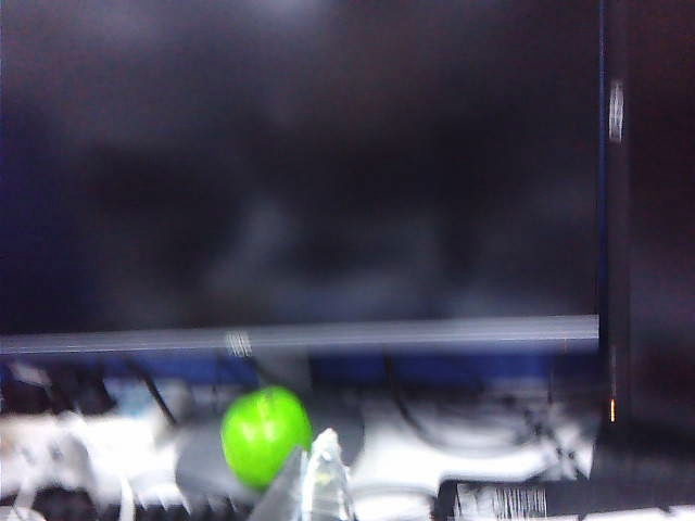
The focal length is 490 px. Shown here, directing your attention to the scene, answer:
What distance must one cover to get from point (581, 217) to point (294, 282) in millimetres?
237

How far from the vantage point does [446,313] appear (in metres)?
0.41

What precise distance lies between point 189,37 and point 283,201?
14.5 centimetres

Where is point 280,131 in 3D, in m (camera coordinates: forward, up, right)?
(0.397, 0.102, -0.059)

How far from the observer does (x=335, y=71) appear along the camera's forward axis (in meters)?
0.38

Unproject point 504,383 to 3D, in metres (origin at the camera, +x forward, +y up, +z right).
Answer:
(0.596, -0.150, 0.181)

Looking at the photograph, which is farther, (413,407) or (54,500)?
(413,407)

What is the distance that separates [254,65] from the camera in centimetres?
38.5

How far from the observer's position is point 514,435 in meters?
0.50

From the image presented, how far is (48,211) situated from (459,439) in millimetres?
456

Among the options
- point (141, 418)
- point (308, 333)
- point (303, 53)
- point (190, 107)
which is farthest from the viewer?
point (141, 418)

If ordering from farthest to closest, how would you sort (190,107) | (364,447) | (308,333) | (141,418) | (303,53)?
(141,418) → (364,447) → (308,333) → (190,107) → (303,53)

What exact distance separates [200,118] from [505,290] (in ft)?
0.94

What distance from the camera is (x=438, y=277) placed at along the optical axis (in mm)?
407

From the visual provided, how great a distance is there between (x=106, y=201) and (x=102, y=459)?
294 millimetres

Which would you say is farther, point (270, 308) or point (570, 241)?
point (270, 308)

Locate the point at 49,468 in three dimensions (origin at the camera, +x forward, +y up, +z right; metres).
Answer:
(0.451, -0.191, -0.278)

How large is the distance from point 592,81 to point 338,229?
21.5 centimetres

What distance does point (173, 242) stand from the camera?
17.44 inches

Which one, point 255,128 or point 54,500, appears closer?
point 255,128

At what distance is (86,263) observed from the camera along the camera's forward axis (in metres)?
0.47

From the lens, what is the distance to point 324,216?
41.0 cm

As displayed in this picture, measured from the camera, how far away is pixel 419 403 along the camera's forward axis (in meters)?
0.57
